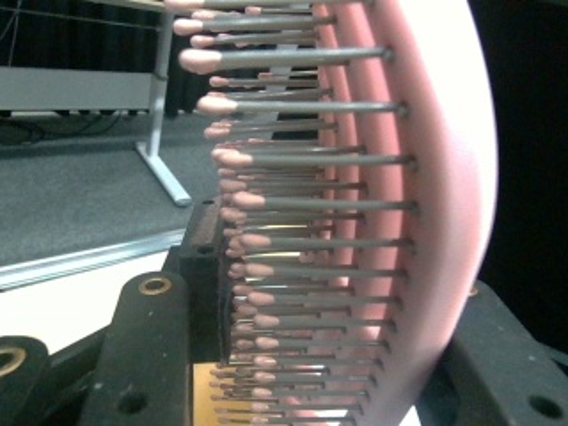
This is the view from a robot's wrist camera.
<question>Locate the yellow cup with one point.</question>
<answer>This image doesn't seem to have a yellow cup in it.</answer>
